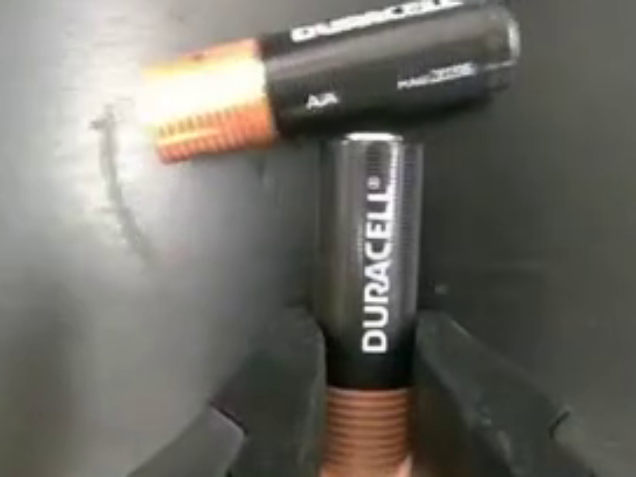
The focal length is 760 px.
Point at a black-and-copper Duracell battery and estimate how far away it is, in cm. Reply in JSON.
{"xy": [396, 61], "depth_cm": 10.4}
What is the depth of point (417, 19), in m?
0.10
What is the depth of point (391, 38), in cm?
10.3
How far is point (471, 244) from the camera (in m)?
0.12
